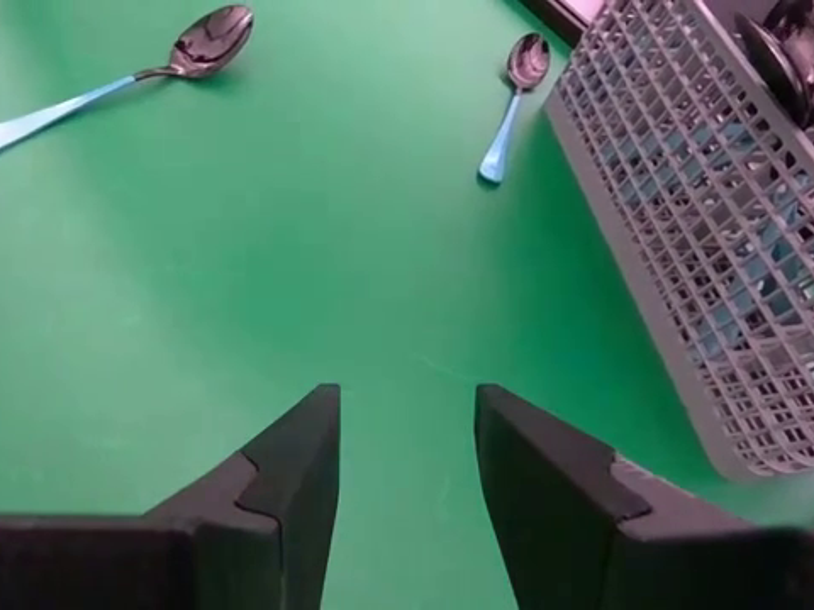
To push the spoon at column 209, row 43 off the farther of the photo's left and right edges, which side of it do I poke, left or right?
left

Should the gripper head right in the camera's view if it wants to get sideways closer to the spoon at column 209, row 43?
no

